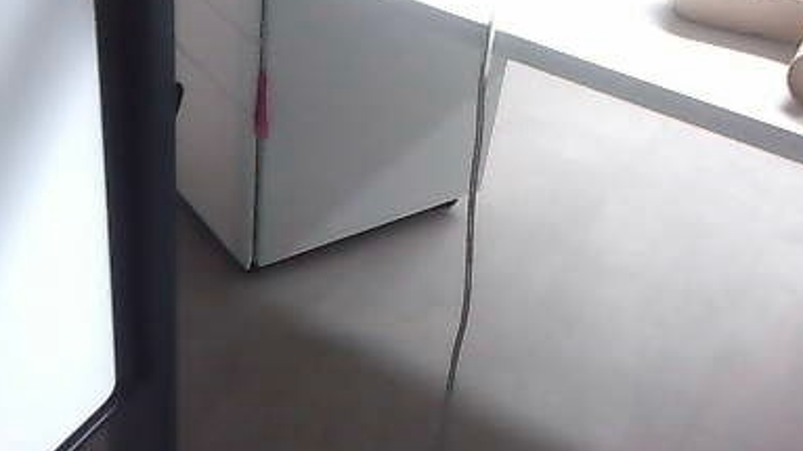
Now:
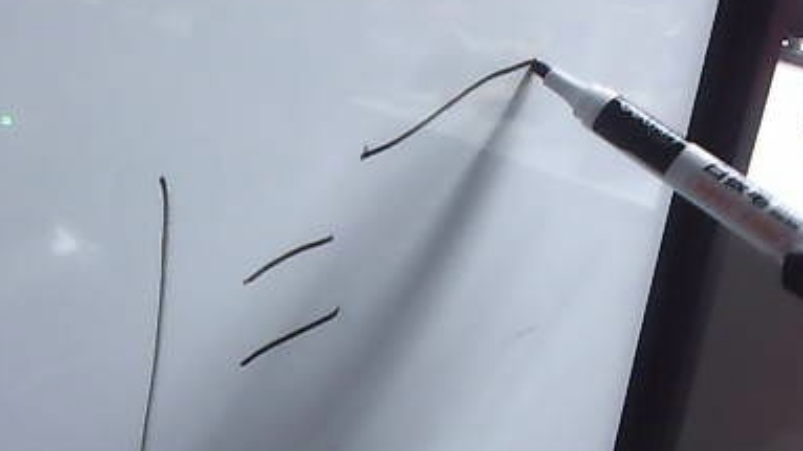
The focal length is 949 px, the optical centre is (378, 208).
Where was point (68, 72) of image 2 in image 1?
out of view
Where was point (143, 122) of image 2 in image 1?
out of view
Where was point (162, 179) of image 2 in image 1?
out of view
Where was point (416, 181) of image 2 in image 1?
out of view
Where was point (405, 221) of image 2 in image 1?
out of view
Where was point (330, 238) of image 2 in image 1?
out of view
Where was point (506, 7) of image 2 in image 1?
out of view
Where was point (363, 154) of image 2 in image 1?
out of view
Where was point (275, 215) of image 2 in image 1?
out of view
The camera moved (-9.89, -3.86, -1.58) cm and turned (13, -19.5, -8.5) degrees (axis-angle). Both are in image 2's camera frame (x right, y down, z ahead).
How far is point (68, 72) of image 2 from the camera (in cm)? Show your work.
Same point in image 1: out of view, so can't triangulate
Estimated depth: about 20.9 cm
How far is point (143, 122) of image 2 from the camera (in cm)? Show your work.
Same point in image 1: out of view, so can't triangulate
Estimated depth: about 22.7 cm
